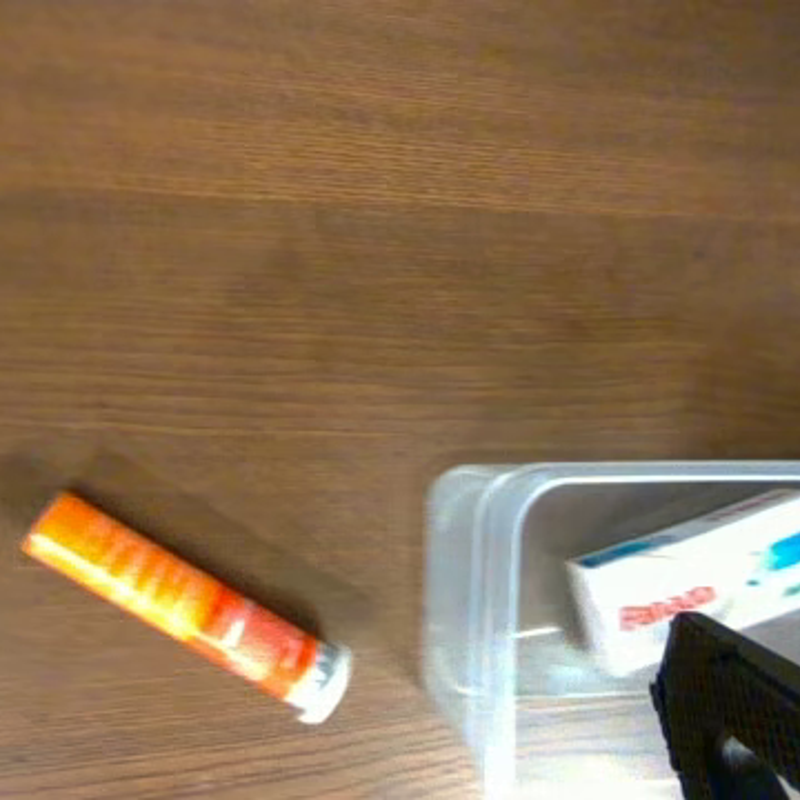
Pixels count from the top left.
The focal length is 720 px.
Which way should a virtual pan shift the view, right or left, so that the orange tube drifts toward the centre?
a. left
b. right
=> a. left
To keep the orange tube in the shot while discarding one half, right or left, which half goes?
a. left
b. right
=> b. right
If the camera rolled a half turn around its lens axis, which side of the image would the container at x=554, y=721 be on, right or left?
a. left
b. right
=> a. left
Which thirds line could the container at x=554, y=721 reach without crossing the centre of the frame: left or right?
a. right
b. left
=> a. right
